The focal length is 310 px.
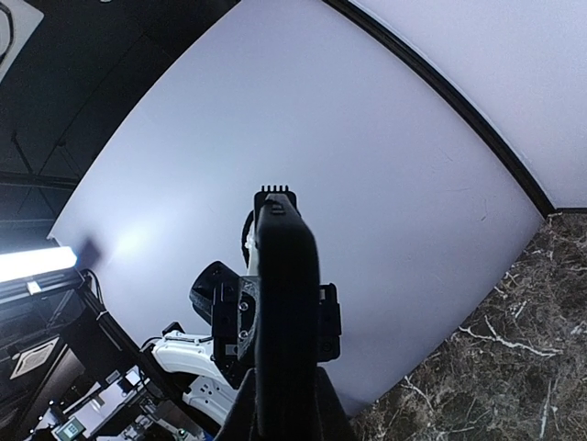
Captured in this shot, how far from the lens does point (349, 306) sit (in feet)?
2.206

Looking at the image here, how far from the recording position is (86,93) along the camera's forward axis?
228.9 centimetres

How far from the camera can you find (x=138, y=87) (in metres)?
2.739

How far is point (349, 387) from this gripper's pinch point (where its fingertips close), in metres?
0.692

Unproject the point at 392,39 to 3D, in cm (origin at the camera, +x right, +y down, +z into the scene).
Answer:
(25.2, -42.8, 62.5)

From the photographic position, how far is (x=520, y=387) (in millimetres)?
324

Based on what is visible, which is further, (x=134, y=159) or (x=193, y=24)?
(x=193, y=24)

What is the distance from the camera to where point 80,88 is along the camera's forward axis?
2.202m

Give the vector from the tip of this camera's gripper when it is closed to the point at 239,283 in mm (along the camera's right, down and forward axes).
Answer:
(-35, -4, 146)

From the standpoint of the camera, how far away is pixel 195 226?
710 millimetres

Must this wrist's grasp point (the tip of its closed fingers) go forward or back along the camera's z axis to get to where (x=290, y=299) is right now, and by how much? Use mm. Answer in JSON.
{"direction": "back", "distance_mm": 40}

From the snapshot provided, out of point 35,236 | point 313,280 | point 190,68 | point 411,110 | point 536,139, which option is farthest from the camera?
point 35,236

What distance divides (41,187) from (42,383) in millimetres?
3672

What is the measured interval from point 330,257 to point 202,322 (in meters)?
0.341

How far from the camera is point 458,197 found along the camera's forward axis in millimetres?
639

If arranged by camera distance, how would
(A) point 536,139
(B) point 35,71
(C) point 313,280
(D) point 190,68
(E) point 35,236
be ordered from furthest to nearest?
(E) point 35,236, (B) point 35,71, (D) point 190,68, (A) point 536,139, (C) point 313,280

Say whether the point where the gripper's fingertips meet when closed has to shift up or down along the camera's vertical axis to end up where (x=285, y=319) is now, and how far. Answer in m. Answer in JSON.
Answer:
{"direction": "up", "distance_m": 0.035}

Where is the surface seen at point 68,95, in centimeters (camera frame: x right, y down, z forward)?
(-188.2, -109.6, 213.5)

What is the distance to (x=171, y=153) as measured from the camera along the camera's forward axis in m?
0.713

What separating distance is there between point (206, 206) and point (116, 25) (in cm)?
244.1

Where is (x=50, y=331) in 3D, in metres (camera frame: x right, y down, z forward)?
(-3.369, 1.578, 3.471)

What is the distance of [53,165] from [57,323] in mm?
2464

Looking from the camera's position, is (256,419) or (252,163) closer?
(256,419)

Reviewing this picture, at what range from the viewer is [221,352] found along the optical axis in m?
0.235

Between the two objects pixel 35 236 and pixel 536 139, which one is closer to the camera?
pixel 536 139

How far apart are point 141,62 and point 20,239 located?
7.007 feet

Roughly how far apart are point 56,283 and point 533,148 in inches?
45.13
